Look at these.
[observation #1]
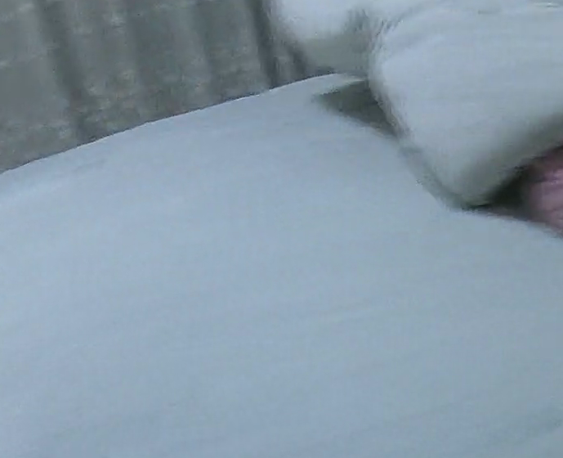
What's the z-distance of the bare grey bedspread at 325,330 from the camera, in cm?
50.7 centimeters
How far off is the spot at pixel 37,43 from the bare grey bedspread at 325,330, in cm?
222.6 centimeters
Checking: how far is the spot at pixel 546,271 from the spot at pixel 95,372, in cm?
42.5 centimeters
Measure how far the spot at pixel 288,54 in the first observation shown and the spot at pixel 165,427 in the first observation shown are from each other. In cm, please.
218.8 centimeters
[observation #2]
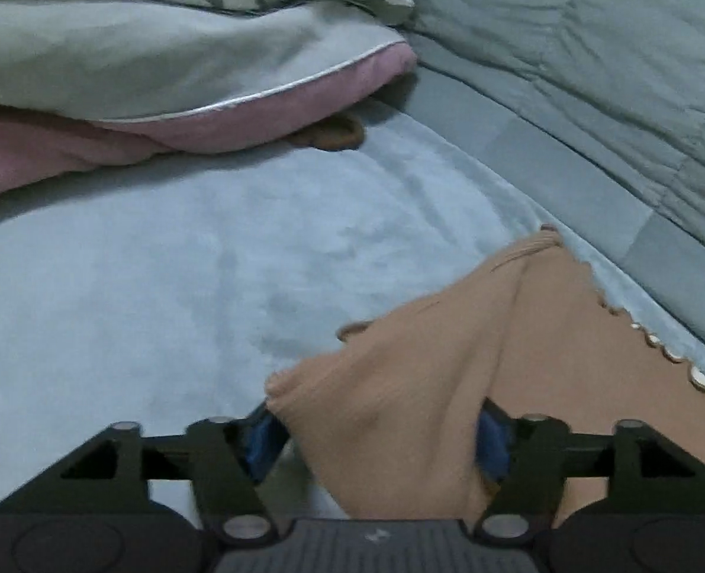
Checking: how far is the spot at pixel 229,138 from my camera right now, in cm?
27.3 centimeters
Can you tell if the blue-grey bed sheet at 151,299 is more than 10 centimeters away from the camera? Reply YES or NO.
YES
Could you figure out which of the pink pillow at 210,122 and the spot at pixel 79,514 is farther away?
the pink pillow at 210,122
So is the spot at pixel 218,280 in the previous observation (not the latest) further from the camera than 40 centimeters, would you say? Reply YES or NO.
YES
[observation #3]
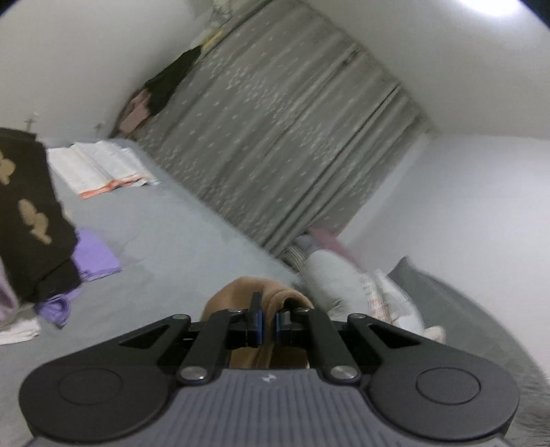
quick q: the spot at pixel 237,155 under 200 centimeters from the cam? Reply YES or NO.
NO
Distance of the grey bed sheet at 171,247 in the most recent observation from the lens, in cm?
87.9 centimeters
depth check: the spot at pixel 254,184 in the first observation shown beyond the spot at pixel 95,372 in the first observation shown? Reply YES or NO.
YES
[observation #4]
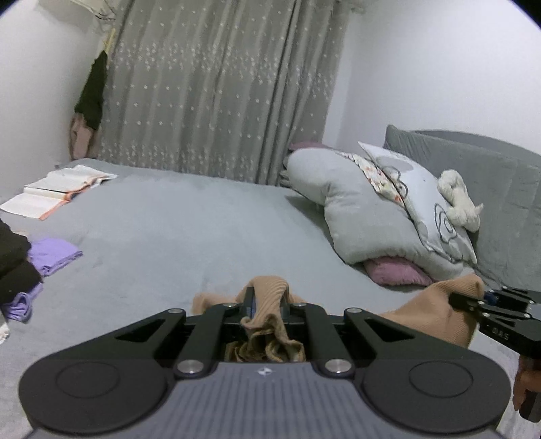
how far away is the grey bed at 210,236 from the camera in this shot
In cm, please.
79.2 centimeters
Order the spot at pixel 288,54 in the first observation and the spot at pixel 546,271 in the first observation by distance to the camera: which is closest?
the spot at pixel 546,271 in the first observation
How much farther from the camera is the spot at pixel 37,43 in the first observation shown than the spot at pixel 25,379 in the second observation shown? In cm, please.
211.9 centimeters
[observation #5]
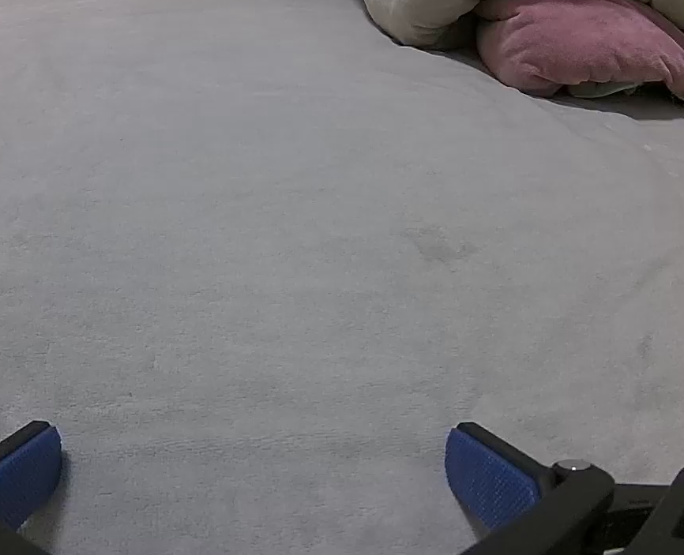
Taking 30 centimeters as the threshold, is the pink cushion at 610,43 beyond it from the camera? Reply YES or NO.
YES
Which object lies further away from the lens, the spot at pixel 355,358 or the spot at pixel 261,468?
the spot at pixel 355,358
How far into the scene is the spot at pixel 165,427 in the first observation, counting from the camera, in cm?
44.2 centimeters
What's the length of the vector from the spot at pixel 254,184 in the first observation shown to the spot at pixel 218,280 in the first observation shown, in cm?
28.5 centimeters
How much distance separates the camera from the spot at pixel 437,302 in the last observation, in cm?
20.3 centimeters
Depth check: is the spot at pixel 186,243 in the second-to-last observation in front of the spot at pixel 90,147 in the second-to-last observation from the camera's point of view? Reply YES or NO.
YES
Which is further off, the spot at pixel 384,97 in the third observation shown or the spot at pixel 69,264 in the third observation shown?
the spot at pixel 384,97 in the third observation shown
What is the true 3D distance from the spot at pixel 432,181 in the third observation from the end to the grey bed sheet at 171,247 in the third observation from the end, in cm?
250.7 centimeters
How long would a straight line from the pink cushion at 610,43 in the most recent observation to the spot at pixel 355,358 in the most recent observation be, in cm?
34.8 centimeters
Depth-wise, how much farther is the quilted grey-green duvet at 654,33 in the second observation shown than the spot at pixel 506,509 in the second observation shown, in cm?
18.5 centimeters
